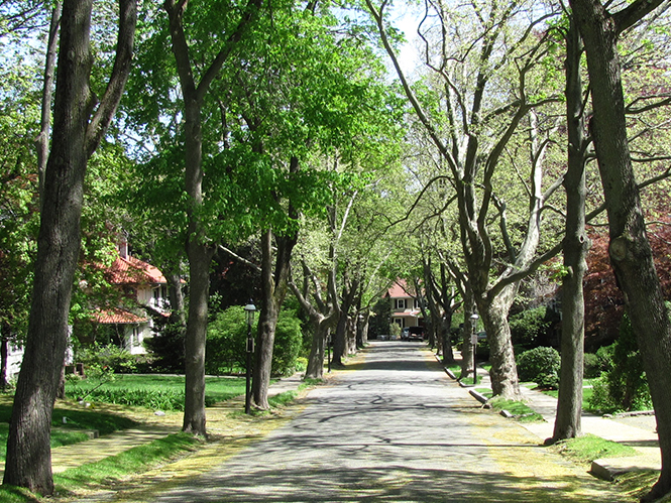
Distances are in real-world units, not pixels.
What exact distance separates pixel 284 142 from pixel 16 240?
8737 millimetres

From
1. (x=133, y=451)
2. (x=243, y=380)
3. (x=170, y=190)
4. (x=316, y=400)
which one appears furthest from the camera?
(x=243, y=380)

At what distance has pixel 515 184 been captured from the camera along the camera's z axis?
37456 mm

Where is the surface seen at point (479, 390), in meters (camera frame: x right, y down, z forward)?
(5.40, 5.21, 34.39)

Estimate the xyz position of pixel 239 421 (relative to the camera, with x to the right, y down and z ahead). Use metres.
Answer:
(-2.50, 4.47, 24.16)

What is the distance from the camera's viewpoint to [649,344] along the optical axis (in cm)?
1076

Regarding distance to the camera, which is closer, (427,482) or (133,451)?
(427,482)

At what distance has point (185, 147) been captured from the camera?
1976 centimetres

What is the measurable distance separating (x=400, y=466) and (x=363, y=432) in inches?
233

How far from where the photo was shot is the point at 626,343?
73.9 ft

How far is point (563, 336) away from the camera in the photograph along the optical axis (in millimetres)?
17943

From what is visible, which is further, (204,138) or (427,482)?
(204,138)

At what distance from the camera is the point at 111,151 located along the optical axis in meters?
24.8

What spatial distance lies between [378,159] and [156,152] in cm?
625

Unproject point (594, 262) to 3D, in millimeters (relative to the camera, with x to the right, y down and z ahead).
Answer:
(9857, 425, 34950)

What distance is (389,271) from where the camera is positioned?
55343mm

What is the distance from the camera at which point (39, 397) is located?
38.1 ft

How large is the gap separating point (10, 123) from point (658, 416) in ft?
67.6

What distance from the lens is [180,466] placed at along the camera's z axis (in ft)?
51.1

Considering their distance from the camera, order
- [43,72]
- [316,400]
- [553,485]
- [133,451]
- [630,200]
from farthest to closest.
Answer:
1. [316,400]
2. [43,72]
3. [133,451]
4. [553,485]
5. [630,200]

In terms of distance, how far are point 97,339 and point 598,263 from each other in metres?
18.5

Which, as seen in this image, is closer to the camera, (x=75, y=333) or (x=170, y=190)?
(x=170, y=190)

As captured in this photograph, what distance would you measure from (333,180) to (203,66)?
13.2 feet
